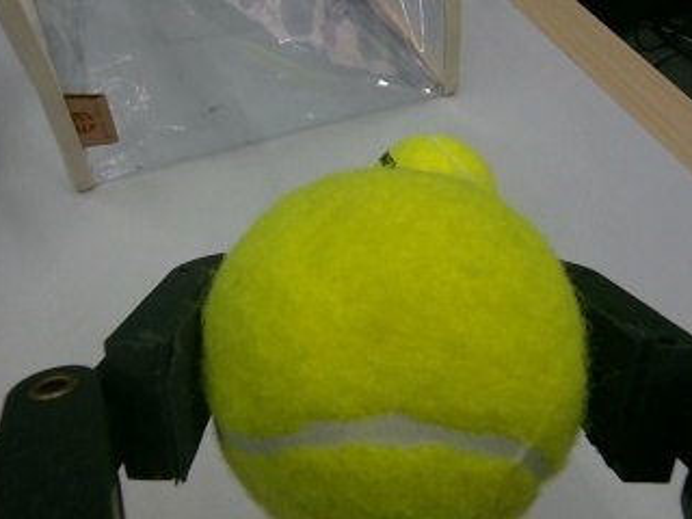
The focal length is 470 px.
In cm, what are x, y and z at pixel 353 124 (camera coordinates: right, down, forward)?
(0.5, -8.7, 30.3)

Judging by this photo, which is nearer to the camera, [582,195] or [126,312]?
[126,312]

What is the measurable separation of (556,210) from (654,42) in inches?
63.60

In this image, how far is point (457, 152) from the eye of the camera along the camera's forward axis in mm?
215

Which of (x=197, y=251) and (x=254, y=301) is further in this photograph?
(x=197, y=251)

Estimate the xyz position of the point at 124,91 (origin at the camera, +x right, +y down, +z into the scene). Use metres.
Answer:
(-0.141, -0.106, 0.295)

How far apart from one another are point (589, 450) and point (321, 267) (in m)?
0.210

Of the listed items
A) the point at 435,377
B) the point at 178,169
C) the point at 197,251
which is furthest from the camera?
the point at 178,169

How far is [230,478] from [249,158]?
17.4 cm

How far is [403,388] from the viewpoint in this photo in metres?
0.060

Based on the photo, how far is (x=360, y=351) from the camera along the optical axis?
6.1 centimetres

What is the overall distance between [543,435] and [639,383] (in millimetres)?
19

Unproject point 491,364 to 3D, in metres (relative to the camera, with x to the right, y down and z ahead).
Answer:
(0.019, 0.014, 0.061)

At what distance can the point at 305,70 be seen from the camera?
1.059 ft

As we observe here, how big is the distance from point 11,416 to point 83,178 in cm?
22.1

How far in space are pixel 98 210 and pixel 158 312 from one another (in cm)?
20.7

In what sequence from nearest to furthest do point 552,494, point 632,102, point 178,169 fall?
point 552,494 < point 178,169 < point 632,102

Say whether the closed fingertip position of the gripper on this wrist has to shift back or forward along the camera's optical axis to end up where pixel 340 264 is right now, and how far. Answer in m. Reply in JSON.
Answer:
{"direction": "back", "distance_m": 0.047}

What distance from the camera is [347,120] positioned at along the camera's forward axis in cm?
30.4

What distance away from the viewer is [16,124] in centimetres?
27.3

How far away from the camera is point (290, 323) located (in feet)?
0.210

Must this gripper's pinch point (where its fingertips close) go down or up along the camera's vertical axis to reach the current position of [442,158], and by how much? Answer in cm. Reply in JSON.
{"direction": "up", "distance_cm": 5.1}

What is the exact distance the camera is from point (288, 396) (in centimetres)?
6.3

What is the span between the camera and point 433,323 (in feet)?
0.203

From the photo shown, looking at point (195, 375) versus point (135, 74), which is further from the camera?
point (135, 74)

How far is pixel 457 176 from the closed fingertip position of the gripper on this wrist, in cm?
11.3

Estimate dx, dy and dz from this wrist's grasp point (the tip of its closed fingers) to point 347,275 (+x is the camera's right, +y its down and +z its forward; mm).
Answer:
(-7, -4, -48)
